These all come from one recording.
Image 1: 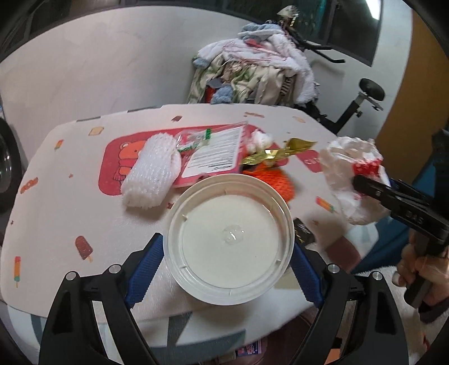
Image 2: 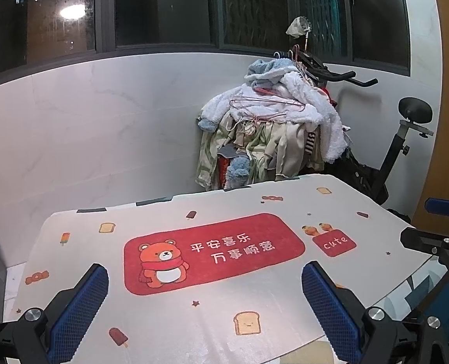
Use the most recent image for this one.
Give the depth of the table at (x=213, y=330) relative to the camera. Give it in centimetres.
around 31.4 centimeters
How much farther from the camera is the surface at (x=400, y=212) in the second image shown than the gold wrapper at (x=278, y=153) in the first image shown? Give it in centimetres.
106.0 centimeters
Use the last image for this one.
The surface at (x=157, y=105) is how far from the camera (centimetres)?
around 120.9 centimeters
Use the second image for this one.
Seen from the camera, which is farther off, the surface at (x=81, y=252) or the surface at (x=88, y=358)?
the surface at (x=81, y=252)
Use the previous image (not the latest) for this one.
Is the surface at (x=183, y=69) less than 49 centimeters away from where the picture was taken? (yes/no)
no
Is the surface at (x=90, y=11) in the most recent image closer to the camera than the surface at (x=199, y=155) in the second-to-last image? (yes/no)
no
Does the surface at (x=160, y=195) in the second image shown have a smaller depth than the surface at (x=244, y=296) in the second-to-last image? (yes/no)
no
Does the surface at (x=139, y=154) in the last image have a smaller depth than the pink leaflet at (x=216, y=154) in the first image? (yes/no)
no
